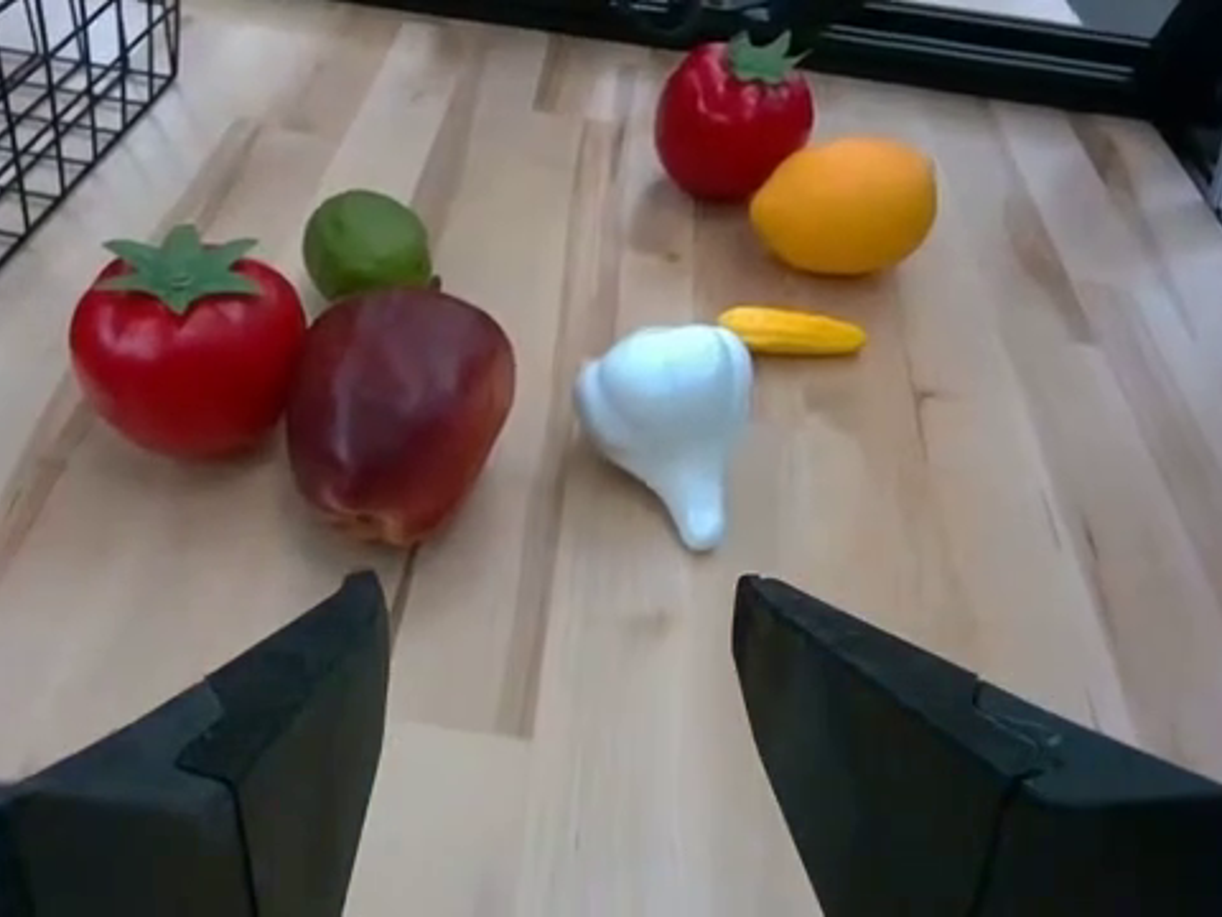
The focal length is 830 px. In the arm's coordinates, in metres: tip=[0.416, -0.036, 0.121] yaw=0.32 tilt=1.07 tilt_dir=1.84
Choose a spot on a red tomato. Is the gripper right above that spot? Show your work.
Red tomato: at (187, 340)
Going straight down, the gripper lands at: (484, 876)
Offset right in the picture: about -0.091 m
Offset up in the picture: about 0.123 m
Picture right, in the arm's axes = (cos(yaw), sin(yaw)) = (cos(0.32), sin(0.32)) = (0.949, 0.315)
Picture up, in the arm's axes = (-sin(yaw), cos(yaw)) = (-0.315, 0.949)
Move = offset right * picture right + offset up * picture up = -0.091 * (0.949, 0.315) + 0.123 * (-0.315, 0.949) = (-0.125, 0.088) m
New position = tip + move = (0.416, -0.036) + (-0.125, 0.088) = (0.291, 0.052) m
Distance to move = sqrt((-0.125)^2 + 0.088^2) = 0.153 m
Lined up (within 0.02 m)? 0.153 >= 0.02, so no
